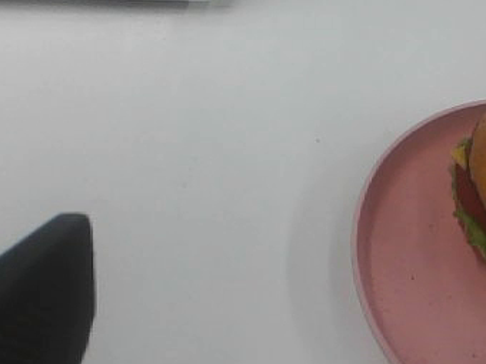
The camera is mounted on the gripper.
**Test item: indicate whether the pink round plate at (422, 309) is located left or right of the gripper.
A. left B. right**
B.

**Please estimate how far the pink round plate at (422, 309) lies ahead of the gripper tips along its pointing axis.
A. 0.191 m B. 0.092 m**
A.

